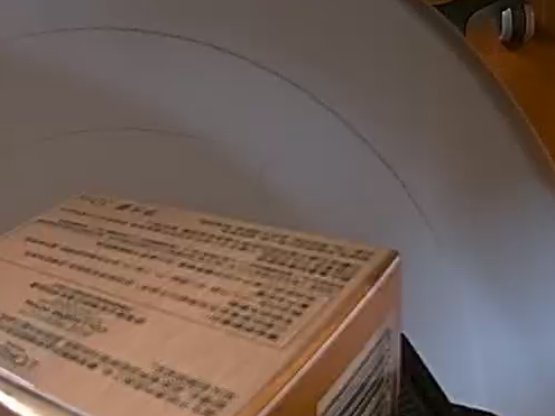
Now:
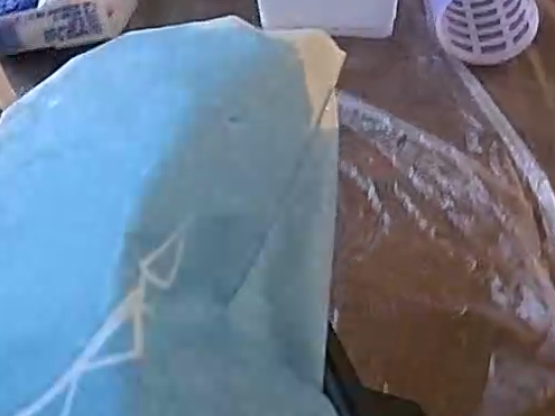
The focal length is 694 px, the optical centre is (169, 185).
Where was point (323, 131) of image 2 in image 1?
moved
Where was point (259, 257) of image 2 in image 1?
moved
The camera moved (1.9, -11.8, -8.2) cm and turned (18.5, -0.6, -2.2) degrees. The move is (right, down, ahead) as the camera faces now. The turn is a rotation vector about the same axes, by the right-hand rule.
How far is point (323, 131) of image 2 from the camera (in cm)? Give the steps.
Same point in image 1: it moved, so can't triangulate
Depth by eye ≈ 9.2 cm
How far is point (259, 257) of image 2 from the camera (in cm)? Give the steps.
Same point in image 1: it moved, so can't triangulate
Depth by eye ≈ 8.2 cm
